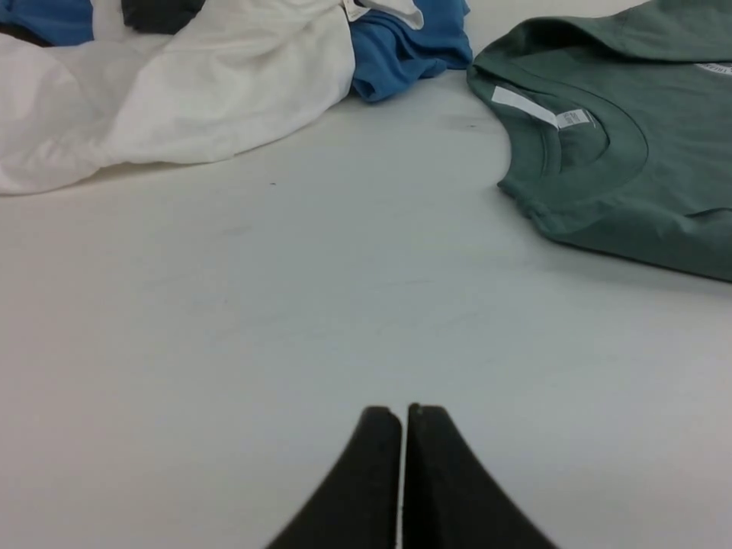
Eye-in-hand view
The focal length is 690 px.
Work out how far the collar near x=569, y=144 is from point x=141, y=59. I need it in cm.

25.8

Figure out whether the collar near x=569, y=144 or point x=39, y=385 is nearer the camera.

point x=39, y=385

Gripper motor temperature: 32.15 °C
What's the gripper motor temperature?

The gripper motor temperature is 32.15 °C.

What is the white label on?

The dark green garment

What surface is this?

It is a plain, smooth, pale surface that looks like a tabletop.

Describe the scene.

A dark green garment with a rounded neckline and a pale label lies at the upper right of a pale surface. White, blue and black fabric is bunched along the upper left, and the middle of the surface is empty. The dark tips of a gripper show at the bottom edge.

